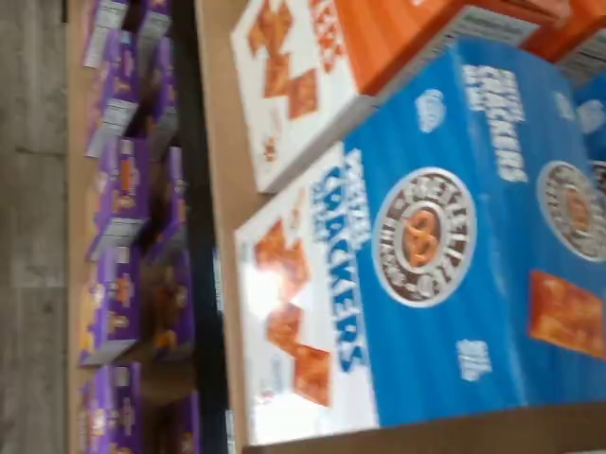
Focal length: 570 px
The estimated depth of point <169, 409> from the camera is 89.3 cm.
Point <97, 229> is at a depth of 92.2 cm.
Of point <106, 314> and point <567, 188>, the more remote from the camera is point <106, 314>.
